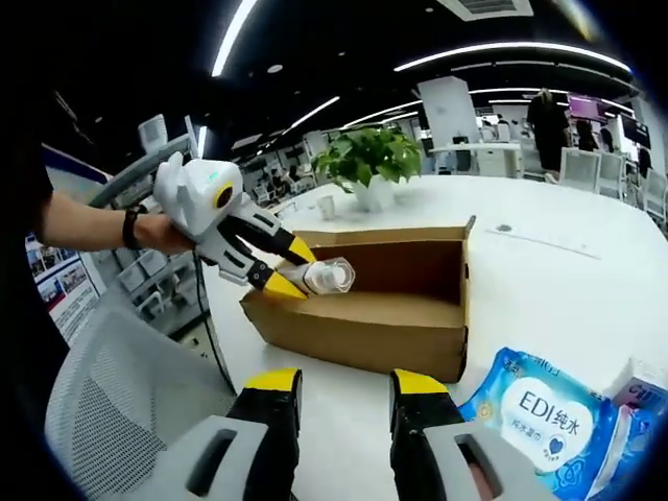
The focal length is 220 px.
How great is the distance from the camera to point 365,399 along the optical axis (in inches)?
8.21

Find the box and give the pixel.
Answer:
(365, 318)

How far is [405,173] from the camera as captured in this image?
684mm

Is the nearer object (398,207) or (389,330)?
(389,330)

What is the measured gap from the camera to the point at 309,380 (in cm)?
25.0

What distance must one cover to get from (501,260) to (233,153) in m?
6.559

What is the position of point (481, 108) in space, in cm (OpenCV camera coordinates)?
(372.0, -434.8, 393.1)

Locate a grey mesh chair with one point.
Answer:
(115, 397)

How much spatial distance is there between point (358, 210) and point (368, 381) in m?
0.705

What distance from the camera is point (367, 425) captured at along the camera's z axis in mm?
181

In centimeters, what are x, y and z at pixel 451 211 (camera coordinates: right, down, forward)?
(31.1, -16.6, 57.6)

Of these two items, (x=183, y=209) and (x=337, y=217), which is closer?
(x=183, y=209)

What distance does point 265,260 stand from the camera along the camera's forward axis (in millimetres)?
673

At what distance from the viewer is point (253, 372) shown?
28.5 cm

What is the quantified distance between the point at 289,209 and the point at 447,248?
1140 millimetres

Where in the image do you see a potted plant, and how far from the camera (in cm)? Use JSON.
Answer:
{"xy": [365, 163], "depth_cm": 62.1}

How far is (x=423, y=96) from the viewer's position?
393.8 centimetres

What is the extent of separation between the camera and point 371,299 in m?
0.357

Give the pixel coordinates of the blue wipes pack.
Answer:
(538, 407)

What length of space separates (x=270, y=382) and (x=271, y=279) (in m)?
0.146
